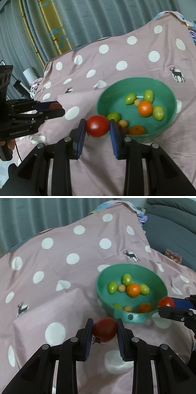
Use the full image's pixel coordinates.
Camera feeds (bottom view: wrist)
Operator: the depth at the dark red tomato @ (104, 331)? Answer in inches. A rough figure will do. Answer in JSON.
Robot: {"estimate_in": 4}
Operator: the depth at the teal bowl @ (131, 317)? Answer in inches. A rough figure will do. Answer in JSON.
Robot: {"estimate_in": 8}
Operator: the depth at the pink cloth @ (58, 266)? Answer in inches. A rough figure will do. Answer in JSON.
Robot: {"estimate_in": 17}
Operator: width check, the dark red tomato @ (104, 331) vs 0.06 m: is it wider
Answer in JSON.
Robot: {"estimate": false}
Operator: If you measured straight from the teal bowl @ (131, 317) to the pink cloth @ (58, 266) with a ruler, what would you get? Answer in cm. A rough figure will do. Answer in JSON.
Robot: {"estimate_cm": 42}
